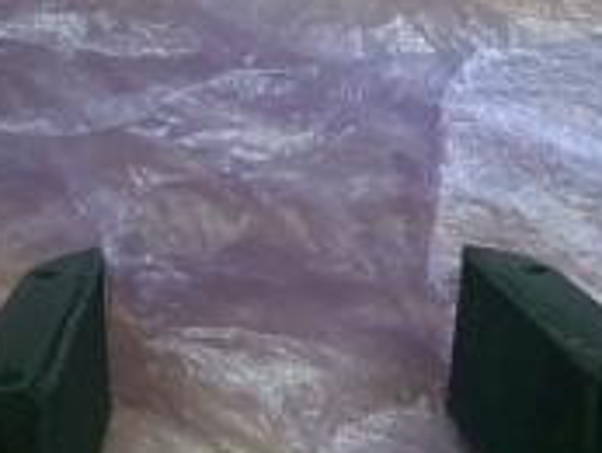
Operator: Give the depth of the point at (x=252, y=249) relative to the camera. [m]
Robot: 0.113 m
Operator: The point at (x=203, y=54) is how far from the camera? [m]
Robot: 0.138 m
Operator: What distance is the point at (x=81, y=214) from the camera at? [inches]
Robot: 4.5 in
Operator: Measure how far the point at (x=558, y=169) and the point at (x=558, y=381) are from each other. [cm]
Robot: 5.2 cm
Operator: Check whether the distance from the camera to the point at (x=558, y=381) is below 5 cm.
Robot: no
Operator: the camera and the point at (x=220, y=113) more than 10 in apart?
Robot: no
